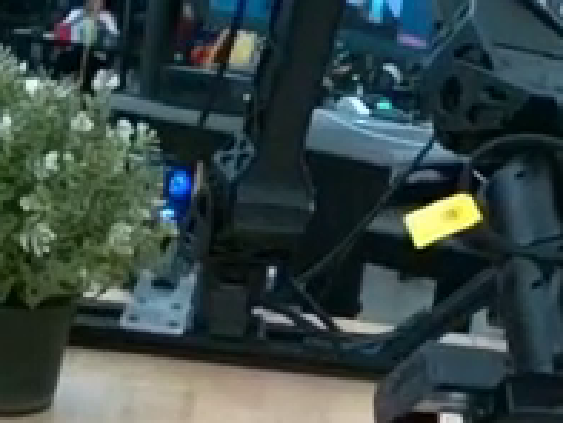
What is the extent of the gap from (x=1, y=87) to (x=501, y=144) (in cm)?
27.5

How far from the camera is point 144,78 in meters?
1.076

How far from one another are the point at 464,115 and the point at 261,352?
34.3cm

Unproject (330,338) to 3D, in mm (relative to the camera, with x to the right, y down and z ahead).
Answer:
(41, 106, 762)

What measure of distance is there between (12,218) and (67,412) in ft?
0.494

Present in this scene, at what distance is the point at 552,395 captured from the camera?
350 mm

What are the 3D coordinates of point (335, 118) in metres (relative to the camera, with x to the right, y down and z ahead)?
(0.066, -0.105, 1.096)

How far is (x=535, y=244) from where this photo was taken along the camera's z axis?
15.36 inches

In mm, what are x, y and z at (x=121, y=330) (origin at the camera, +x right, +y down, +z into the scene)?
(-120, 92, 719)

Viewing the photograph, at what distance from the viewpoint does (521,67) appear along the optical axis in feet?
1.421

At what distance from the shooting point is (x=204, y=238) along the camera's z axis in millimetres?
747

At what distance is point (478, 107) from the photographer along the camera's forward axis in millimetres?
431

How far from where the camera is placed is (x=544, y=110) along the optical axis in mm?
407

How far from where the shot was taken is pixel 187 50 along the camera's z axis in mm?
1081

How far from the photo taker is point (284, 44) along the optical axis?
2.222 feet

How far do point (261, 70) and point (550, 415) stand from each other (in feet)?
1.350
